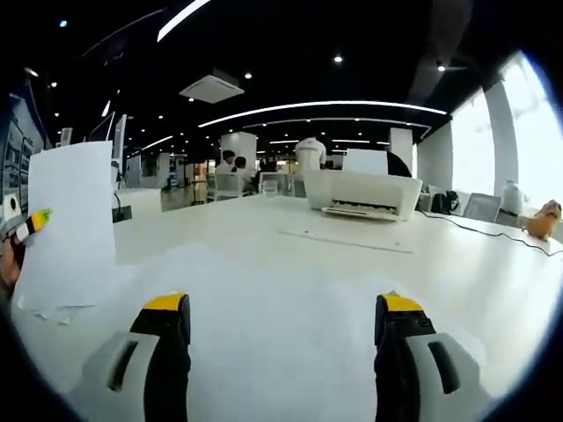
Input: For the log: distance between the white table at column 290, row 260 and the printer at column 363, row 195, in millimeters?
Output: 458 mm
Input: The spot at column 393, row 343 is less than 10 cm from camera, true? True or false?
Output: true
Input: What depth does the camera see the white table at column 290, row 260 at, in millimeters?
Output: 273 mm
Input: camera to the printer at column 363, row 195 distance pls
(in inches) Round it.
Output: 24 in
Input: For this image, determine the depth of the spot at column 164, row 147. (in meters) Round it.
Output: 4.55 m
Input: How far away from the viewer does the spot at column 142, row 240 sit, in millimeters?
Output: 307 mm
